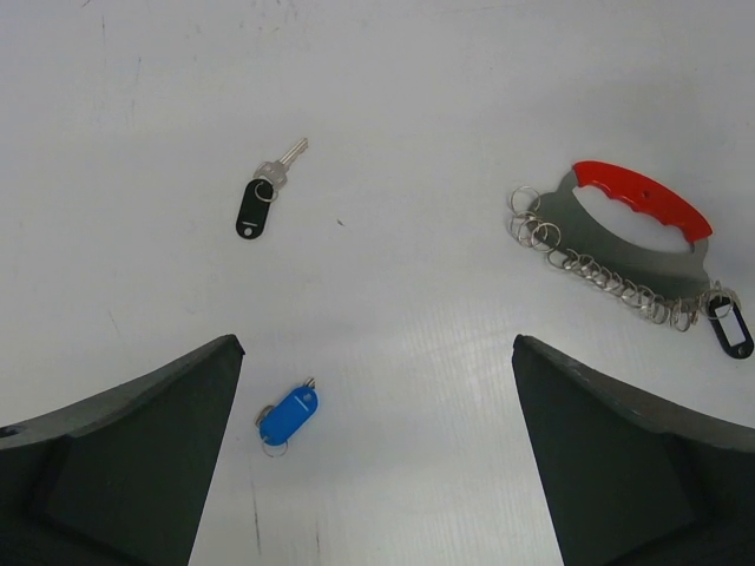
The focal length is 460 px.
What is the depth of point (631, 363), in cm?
33.9
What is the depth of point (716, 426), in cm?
7.7
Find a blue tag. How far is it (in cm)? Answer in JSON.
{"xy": [287, 418], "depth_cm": 32.2}
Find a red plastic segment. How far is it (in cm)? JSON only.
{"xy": [625, 185], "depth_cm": 36.0}
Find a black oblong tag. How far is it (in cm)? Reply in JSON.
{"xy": [257, 195], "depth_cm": 35.0}
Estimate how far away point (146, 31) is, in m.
0.38
